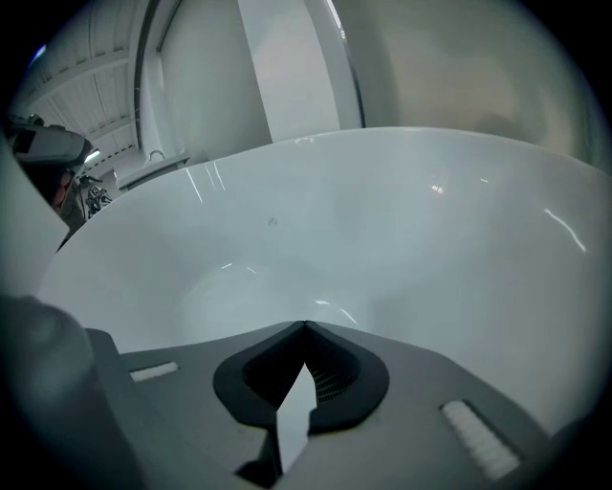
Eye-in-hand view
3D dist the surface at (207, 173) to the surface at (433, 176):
31.1 inches
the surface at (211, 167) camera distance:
20.7 inches
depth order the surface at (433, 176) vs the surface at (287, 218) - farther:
the surface at (287, 218)
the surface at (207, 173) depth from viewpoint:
21.6 inches
